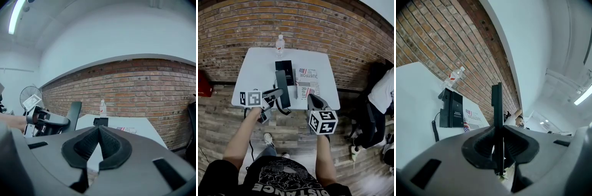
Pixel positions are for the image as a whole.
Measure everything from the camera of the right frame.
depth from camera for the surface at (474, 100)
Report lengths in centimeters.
76.1 centimeters.
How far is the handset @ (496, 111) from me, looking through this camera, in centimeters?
10.5 centimeters.
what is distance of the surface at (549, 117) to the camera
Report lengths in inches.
75.9 inches.
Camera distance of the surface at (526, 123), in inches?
213.1 inches.
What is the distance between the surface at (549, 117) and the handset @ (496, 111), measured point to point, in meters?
3.253 meters.
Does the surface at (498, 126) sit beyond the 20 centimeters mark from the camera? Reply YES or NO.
NO.
